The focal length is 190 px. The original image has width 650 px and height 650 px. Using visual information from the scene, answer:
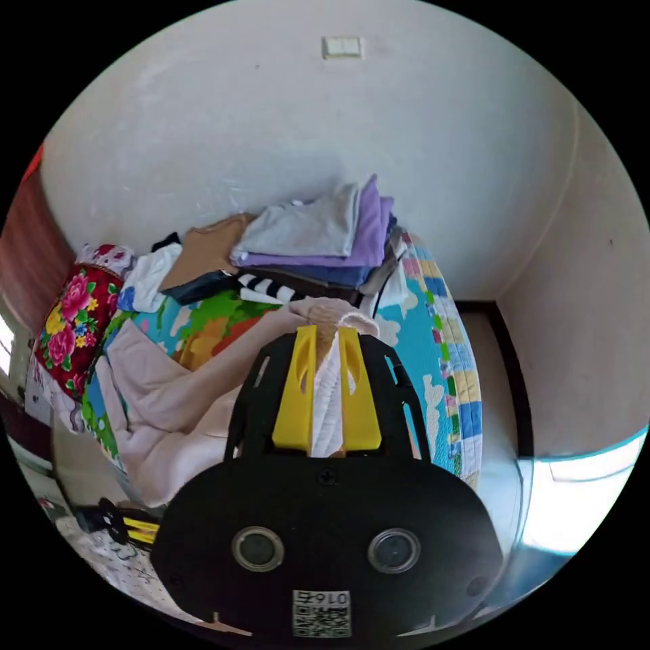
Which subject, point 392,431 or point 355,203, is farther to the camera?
point 355,203

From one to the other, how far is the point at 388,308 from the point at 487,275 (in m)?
0.90

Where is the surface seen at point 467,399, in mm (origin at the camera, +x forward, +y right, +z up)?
(272, 249, -124)

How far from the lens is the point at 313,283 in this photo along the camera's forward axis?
1.068 ft

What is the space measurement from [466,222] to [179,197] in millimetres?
1143

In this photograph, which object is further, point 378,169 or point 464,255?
point 464,255

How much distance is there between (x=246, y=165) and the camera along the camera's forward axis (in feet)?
1.46

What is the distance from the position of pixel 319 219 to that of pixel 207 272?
0.28m

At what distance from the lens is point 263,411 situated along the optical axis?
0.221ft

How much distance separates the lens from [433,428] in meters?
0.25

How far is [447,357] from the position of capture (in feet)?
1.03

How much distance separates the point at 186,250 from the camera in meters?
0.49

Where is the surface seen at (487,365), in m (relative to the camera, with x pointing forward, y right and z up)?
(0.852, 0.912, -0.204)

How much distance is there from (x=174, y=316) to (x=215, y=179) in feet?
1.60

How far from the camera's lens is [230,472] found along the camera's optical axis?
0.141ft

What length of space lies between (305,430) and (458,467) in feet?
1.04

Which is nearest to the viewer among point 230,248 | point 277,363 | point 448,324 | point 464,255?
point 277,363

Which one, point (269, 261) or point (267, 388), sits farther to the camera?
point (269, 261)

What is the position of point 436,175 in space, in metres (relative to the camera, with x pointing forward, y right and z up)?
(0.444, 0.359, 0.508)

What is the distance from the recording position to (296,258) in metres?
0.31

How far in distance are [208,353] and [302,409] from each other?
0.38 m

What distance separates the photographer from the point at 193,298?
0.43 m

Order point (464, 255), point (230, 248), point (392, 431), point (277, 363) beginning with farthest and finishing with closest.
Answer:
point (464, 255) > point (230, 248) > point (277, 363) > point (392, 431)
